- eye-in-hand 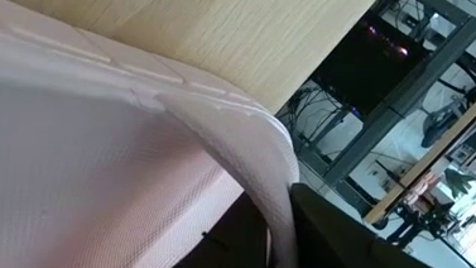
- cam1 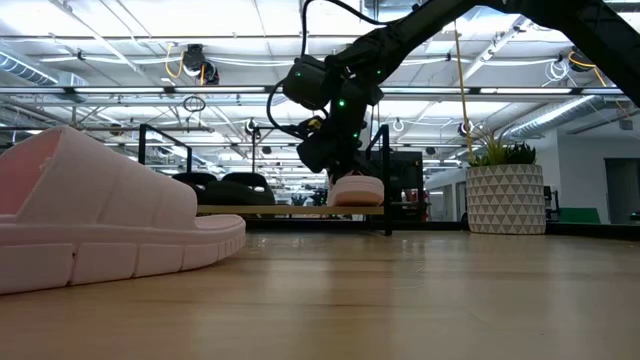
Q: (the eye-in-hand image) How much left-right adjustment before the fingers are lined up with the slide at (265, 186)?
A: Left by 0.004 metres
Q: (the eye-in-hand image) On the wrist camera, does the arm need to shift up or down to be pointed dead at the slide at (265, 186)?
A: Up
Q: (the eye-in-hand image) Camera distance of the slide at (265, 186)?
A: 0.090 metres
